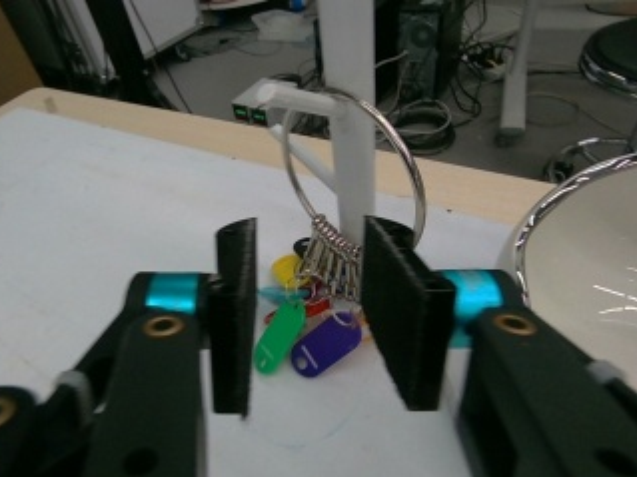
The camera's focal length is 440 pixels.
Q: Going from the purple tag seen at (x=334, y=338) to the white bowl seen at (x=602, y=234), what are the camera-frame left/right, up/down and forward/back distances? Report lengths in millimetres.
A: Right by 109 millimeters, up by 57 millimeters and back by 51 millimeters.
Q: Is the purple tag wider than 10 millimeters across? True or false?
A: True.
